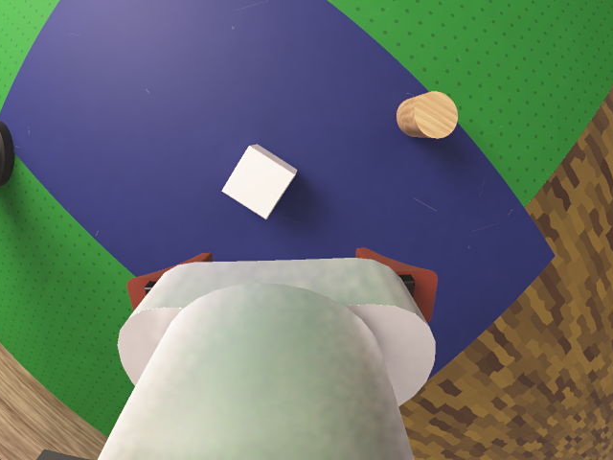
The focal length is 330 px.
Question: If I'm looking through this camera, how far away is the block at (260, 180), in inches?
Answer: 10.2

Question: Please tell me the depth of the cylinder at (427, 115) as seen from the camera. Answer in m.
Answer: 0.232

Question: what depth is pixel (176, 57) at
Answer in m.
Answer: 0.269

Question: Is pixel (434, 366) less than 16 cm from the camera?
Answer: no

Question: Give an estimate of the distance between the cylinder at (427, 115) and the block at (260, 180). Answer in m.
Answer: 0.140

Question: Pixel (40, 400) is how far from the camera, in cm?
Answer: 37.7

